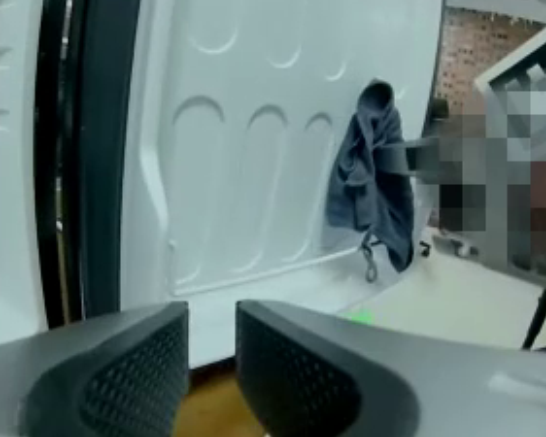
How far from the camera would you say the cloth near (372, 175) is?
Estimated at 28 cm.
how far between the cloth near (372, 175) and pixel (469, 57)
It comes to 358 cm.
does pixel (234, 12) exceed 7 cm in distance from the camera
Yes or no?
Yes
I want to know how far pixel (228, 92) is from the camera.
Depth: 19 cm.
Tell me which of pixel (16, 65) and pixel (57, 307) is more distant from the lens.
Pixel (57, 307) is further.
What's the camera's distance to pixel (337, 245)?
Estimated at 36 cm.
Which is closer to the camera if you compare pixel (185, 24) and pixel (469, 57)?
Pixel (185, 24), it seems.
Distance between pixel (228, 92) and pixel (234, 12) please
Straight line: 6 cm.
